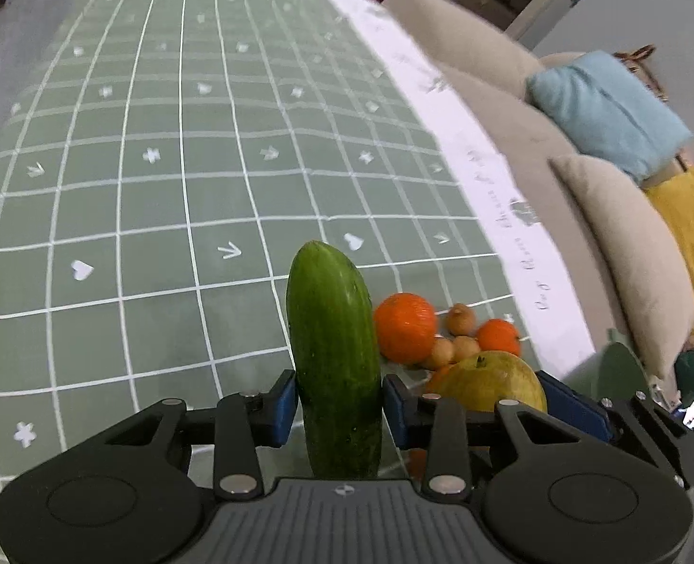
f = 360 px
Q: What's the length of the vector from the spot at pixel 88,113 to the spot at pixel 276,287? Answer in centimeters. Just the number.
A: 23.0
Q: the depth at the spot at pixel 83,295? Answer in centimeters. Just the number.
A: 16.8
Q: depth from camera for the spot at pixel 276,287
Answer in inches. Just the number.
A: 9.0
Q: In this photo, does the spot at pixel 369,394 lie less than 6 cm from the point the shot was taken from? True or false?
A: False.
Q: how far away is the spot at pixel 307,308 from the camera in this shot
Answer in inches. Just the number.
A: 4.6
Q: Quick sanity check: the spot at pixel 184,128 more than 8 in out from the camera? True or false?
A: True.
